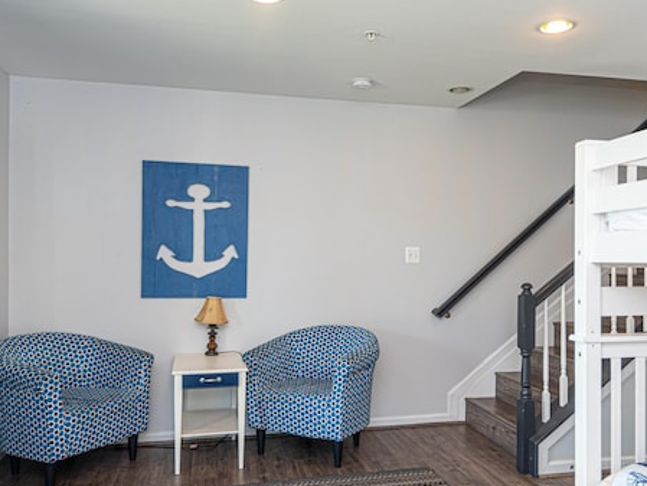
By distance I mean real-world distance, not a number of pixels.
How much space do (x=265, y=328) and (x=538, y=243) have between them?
7.11ft

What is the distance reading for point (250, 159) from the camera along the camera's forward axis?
4.11 metres

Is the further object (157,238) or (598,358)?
(157,238)

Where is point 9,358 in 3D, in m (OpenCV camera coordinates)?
(-1.65, 0.61, 3.25)

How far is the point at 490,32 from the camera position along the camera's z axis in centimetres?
283

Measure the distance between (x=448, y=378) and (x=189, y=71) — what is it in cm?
275

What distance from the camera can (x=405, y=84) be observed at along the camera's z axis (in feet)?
12.3

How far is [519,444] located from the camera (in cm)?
332

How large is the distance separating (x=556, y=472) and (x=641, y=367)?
5.51 ft

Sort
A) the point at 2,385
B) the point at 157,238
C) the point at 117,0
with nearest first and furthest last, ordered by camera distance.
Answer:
the point at 117,0
the point at 2,385
the point at 157,238

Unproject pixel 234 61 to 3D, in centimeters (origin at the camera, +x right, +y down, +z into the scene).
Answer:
(-50, -102, 341)

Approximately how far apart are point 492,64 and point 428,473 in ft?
7.65

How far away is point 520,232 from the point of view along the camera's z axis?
4430mm

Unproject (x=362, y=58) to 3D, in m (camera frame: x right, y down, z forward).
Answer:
(0.22, -1.01, 3.28)

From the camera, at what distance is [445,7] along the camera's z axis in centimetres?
255

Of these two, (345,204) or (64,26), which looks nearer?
(64,26)

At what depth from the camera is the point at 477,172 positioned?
4.40 meters

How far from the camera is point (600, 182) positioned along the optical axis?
69.6 inches

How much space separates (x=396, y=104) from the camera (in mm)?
4281

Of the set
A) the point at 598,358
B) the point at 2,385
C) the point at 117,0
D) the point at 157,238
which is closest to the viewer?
the point at 598,358

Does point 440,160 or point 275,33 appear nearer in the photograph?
point 275,33

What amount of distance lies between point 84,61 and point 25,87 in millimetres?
621

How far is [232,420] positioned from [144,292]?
1.01m
